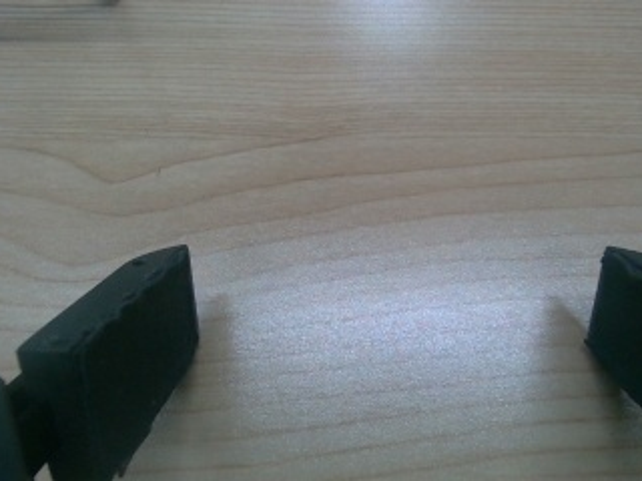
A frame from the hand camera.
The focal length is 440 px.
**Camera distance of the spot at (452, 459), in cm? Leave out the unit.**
8.9

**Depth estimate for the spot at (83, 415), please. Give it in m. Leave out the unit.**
0.060

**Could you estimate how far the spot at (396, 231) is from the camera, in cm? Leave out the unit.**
11.4

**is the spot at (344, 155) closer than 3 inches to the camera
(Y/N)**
N.

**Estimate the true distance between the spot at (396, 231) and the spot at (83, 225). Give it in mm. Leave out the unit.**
83

